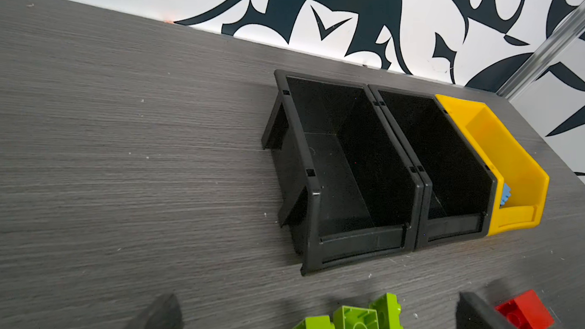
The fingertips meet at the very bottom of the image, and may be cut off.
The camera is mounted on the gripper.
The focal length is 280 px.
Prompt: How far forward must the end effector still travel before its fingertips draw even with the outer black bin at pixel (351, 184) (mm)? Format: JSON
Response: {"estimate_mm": 230}

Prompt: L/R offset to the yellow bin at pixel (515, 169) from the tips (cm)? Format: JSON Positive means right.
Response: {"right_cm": 29.0}

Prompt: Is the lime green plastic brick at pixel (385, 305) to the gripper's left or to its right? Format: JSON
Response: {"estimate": "right"}

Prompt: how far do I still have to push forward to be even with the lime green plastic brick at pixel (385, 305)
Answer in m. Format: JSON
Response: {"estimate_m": 0.093}

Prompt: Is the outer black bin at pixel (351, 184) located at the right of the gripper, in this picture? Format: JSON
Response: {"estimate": true}

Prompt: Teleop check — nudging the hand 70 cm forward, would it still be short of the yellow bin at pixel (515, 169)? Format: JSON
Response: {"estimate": false}

